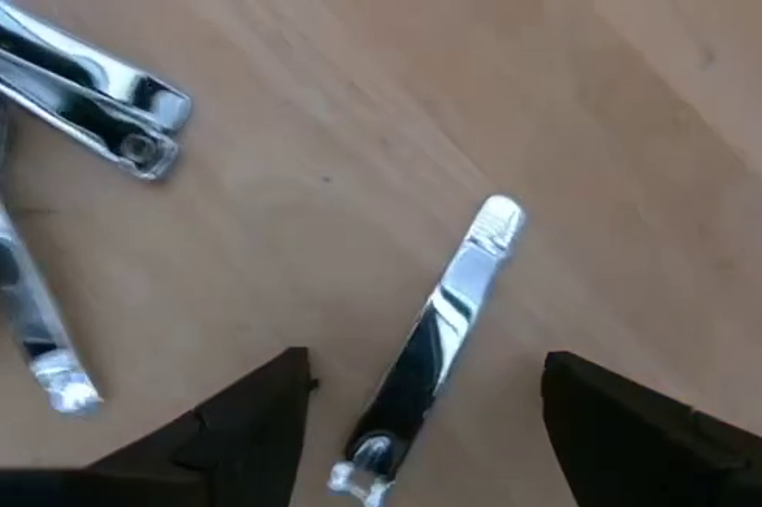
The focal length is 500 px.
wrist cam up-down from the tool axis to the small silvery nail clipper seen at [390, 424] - Down by 1.2 centimetres
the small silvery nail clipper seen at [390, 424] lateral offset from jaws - Left by 0.7 centimetres
